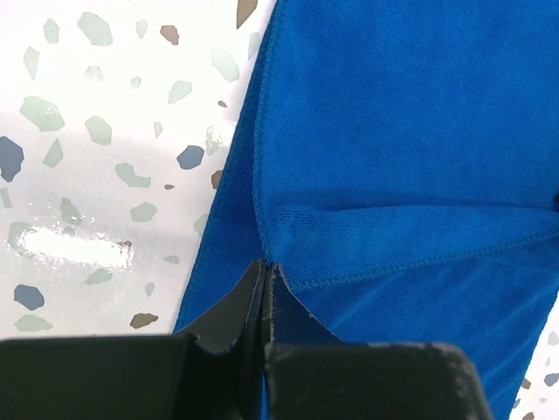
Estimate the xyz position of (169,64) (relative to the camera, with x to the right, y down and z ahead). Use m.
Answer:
(-0.063, -0.080, 0.183)

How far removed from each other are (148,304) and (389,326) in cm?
16.2

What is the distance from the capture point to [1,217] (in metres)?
0.17

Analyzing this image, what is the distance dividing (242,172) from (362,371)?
0.17 m

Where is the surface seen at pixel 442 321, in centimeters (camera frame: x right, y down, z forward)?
(11.7, 8.1, 25.2)

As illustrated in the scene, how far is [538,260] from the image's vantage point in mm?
263

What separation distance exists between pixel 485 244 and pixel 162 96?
228 millimetres

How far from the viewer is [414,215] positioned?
0.22 m

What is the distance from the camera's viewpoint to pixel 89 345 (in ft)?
0.11

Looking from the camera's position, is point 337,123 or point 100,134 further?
point 337,123

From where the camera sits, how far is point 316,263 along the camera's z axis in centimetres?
20.4

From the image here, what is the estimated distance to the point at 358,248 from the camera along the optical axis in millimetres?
208

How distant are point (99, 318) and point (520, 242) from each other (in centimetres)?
28.4

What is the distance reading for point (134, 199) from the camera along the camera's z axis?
0.617 ft

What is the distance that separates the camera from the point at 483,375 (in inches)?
10.58

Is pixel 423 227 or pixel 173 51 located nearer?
pixel 173 51

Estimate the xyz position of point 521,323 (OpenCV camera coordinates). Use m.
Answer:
(0.191, 0.089, 0.273)

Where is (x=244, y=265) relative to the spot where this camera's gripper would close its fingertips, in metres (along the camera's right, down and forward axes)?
(-0.017, 0.008, 0.059)

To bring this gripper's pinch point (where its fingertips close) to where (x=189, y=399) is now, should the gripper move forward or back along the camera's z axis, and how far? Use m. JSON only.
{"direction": "back", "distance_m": 0.110}

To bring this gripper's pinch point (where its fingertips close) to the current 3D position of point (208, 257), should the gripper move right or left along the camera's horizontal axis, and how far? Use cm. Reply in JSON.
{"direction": "left", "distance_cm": 3.7}

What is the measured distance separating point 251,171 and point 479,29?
17.9 cm

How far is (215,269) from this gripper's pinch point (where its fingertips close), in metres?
0.07

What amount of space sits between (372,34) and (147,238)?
180 mm

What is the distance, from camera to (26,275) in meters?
0.18

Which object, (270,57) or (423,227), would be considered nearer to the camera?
(270,57)
